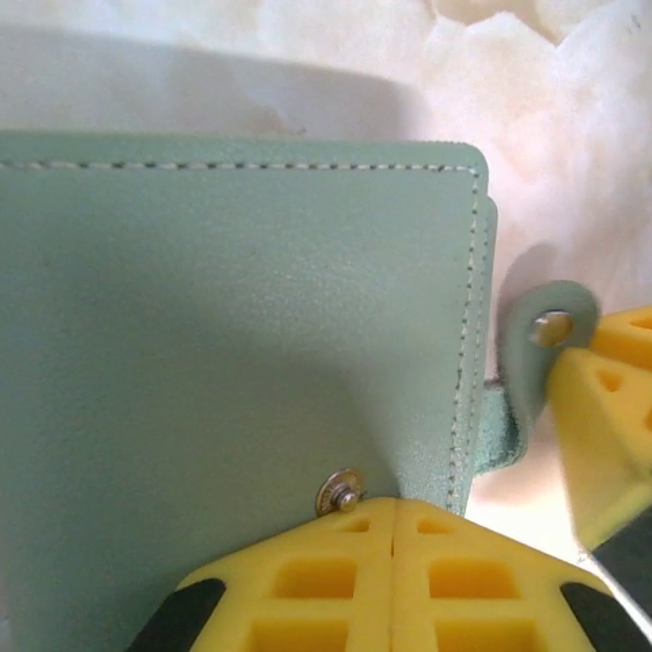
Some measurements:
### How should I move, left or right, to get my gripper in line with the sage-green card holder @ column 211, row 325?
Easy: left.

